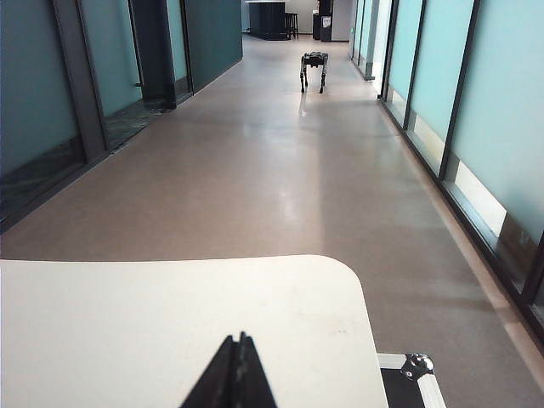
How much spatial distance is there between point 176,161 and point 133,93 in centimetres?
118.5

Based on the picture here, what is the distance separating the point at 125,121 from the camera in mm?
3457

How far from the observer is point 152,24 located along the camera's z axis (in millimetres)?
4040

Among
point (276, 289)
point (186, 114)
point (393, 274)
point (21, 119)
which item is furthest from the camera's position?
point (186, 114)

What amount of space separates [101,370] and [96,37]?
3.240 meters

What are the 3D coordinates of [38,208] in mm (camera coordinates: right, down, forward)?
(-1353, 34, 2207)

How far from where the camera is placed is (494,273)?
1642 mm

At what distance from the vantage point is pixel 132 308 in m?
0.346

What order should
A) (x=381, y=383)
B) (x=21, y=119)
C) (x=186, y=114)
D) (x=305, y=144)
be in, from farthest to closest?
(x=186, y=114), (x=305, y=144), (x=21, y=119), (x=381, y=383)

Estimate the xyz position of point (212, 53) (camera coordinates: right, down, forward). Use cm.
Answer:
(-97.1, -222.9, 580.9)

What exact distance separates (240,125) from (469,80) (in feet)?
6.852

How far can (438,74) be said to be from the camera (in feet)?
8.922

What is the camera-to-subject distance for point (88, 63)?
276.7cm

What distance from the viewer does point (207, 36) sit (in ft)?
18.366

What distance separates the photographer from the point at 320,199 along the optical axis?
2293 millimetres

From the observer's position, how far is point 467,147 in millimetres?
2118

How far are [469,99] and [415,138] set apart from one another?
104.6 cm

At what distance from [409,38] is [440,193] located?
1.942 meters

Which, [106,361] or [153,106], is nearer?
[106,361]

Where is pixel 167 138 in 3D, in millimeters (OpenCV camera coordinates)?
(-951, -564, 3375)

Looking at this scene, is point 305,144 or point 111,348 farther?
point 305,144

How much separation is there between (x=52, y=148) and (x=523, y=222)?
2.564m
